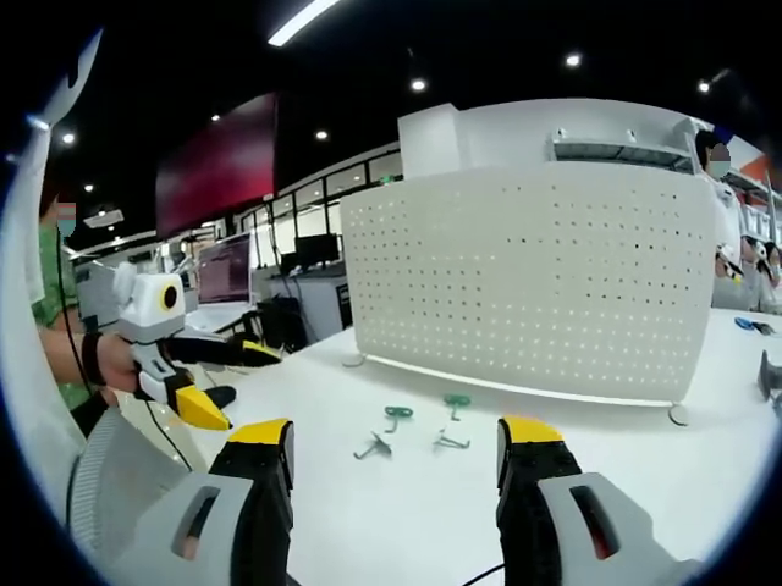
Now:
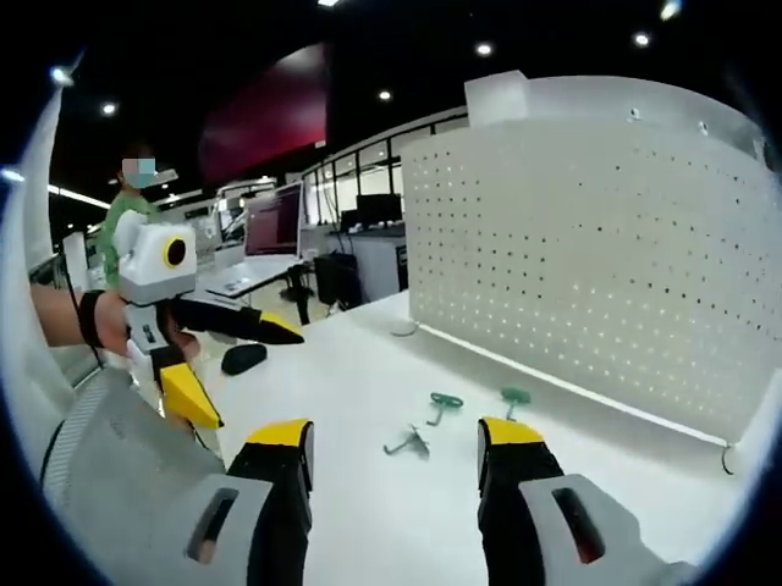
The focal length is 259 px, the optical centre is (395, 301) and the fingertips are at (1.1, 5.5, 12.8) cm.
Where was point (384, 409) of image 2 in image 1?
[347, 426]
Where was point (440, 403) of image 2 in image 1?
[394, 415]
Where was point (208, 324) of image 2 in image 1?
[199, 356]
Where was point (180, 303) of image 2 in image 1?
[173, 341]
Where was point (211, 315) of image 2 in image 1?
[202, 348]
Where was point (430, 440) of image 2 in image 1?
[392, 443]
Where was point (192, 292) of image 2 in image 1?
[183, 330]
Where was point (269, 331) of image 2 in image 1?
[252, 356]
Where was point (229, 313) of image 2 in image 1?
[217, 345]
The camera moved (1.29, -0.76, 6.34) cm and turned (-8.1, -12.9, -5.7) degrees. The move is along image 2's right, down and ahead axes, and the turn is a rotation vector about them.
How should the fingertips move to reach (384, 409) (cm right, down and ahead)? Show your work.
In image 1: (347, 426)
Lens distortion: too large to triangulate
Depth: about 32.0 cm
Right of the camera: about -1.5 cm
Down from the camera: about 14.2 cm
From the fingertips = (right, down, depth) - fingertips = (-1.5, 14.2, 32.0) - (1.1, 5.5, 12.8) = (-2.6, 8.7, 19.2) cm
Is that point where the fingertips would close? no
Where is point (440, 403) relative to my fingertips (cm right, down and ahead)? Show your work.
In image 1: (394, 415)
Lens distortion: too large to triangulate
Depth: about 32.0 cm
Right of the camera: about 6.0 cm
Down from the camera: about 13.5 cm
From the fingertips = (right, down, depth) - fingertips = (6.0, 13.5, 32.0) - (1.1, 5.5, 12.8) = (4.9, 8.0, 19.2) cm
Is that point where the fingertips would close? no
